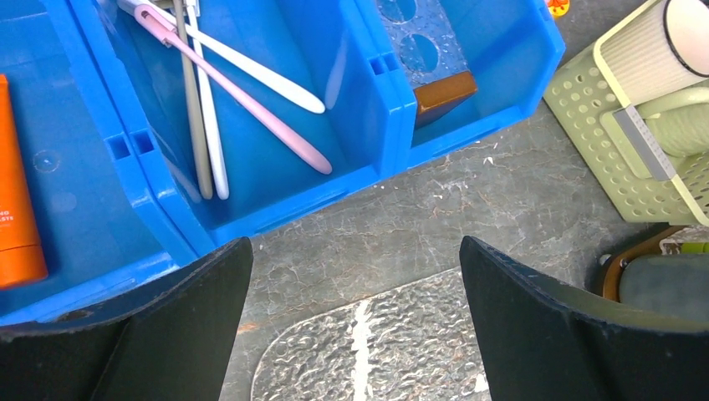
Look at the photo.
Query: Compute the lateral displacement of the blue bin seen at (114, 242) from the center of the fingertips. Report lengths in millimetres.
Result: 182 to the left
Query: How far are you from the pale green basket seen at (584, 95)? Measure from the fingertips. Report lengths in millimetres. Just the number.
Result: 334
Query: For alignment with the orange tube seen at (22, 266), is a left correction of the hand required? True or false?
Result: True
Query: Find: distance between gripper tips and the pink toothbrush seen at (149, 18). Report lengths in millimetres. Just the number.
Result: 250
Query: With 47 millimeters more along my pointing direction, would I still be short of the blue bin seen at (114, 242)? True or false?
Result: True
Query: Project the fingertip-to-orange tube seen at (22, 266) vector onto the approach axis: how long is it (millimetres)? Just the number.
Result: 36
